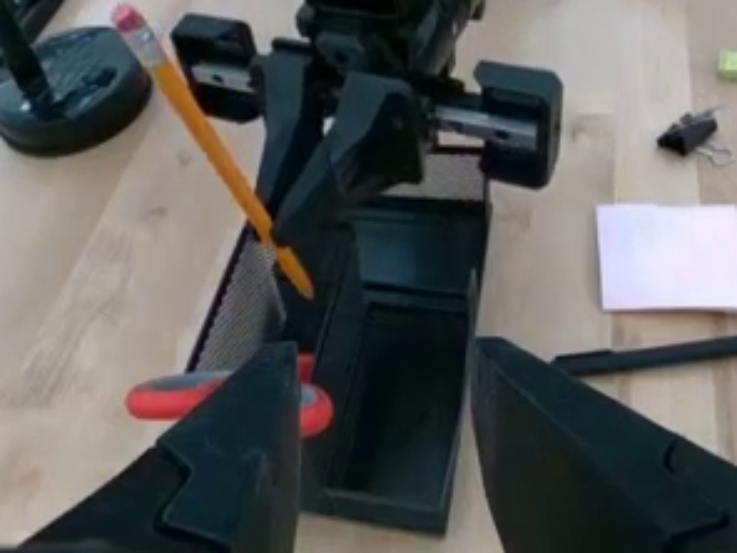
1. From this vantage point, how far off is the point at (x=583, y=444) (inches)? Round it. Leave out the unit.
3
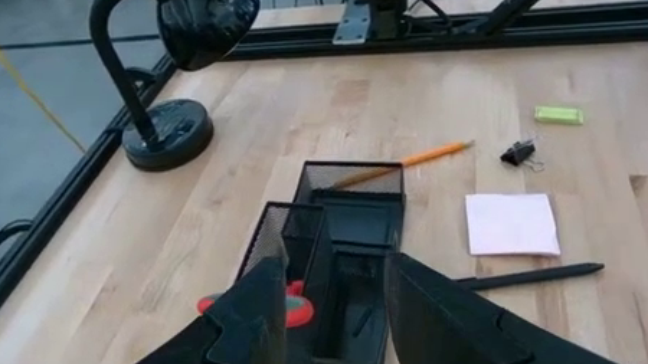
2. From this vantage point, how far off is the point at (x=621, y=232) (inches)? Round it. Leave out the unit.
17
